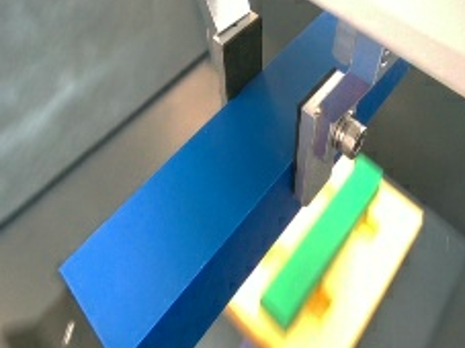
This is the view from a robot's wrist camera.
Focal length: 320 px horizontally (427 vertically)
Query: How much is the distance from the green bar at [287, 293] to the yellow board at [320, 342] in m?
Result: 0.055 meters.
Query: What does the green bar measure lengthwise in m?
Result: 0.203 meters.
